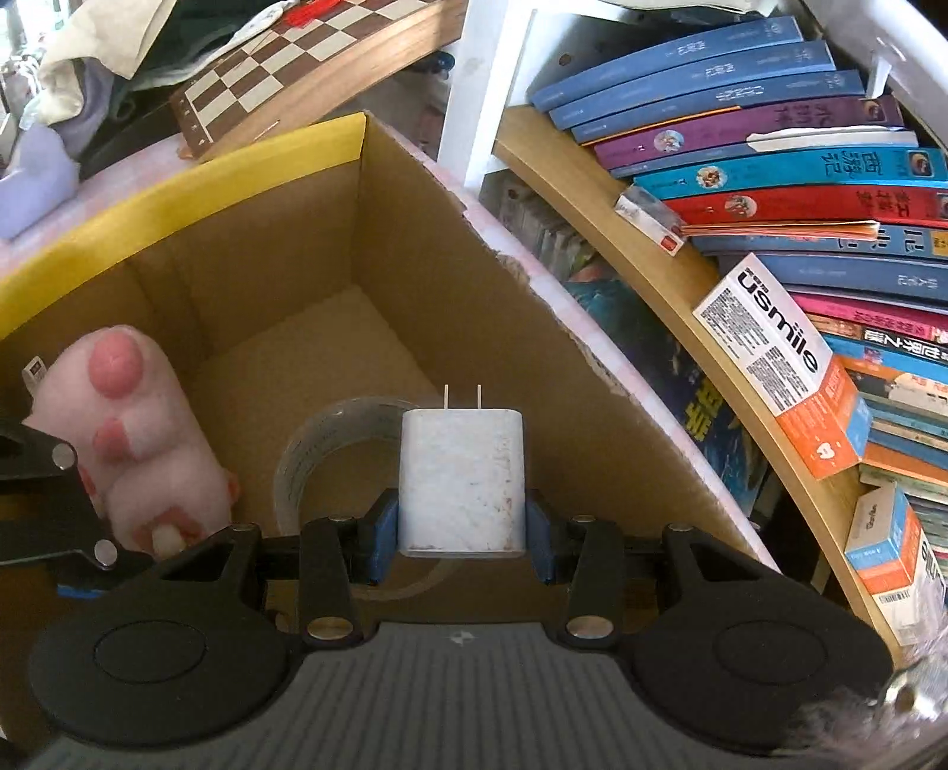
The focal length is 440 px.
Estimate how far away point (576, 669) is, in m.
0.048
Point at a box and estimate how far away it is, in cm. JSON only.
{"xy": [758, 324], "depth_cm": 21.1}
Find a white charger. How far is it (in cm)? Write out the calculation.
Position in the image: (462, 482)
Opposite edges: (400, 472), (524, 472)
Size in pixels = 524 − 400 = 124 px
Physical size ≈ 3.8 cm
Depth = focal length × physical size / size in pixels = 440 × 3.8 / 124 = 13.5 cm
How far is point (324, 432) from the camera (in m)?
0.179
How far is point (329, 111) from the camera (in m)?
0.276
